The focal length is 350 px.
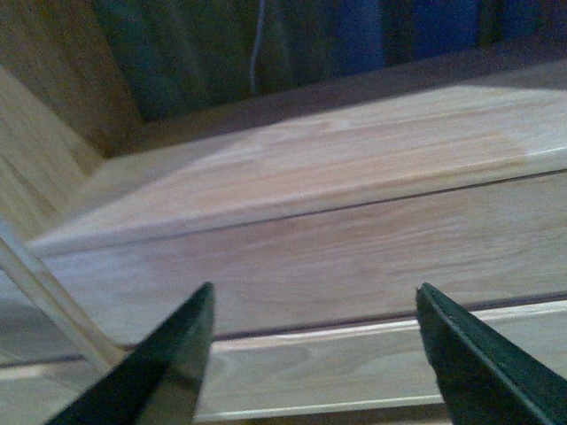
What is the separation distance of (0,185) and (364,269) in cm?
31.7

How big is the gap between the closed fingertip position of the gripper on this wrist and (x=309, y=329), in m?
0.29

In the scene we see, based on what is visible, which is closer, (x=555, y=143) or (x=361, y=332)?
(x=555, y=143)

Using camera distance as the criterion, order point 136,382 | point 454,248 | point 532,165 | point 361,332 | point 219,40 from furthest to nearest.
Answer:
point 219,40 → point 361,332 → point 454,248 → point 532,165 → point 136,382

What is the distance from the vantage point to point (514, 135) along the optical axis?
0.903 feet

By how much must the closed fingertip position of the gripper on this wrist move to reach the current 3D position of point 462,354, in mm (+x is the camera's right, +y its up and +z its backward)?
(31, -8, 24)

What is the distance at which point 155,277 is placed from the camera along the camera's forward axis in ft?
1.06

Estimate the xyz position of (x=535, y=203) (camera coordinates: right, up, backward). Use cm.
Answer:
(19.2, 1.0, -26.6)

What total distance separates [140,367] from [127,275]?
283 mm

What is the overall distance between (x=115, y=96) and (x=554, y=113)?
1.667 ft

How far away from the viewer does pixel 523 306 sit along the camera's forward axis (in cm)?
34.2

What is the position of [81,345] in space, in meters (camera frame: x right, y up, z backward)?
(-0.224, -0.144, -0.388)

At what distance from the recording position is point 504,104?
1.092ft

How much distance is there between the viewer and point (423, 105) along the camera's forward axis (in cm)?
37.7

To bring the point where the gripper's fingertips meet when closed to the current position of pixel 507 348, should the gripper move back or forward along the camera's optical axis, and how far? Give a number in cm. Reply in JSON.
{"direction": "back", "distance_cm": 3.0}

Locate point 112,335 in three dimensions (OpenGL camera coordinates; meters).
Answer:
(-0.184, -0.128, -0.378)

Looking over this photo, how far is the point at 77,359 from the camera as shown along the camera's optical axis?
0.41 meters

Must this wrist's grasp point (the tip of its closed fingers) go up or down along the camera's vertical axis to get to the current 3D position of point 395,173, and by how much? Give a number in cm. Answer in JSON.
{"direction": "up", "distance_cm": 5.5}

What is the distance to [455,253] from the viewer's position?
0.30 meters

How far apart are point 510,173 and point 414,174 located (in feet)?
0.23

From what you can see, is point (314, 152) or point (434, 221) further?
point (314, 152)

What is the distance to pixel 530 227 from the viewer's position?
0.28 metres

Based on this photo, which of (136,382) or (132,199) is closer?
(136,382)

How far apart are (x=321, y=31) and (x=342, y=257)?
0.44 metres

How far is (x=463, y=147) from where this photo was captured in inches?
10.97

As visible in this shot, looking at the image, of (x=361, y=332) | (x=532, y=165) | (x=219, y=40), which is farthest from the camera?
(x=219, y=40)

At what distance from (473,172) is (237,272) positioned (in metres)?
0.21
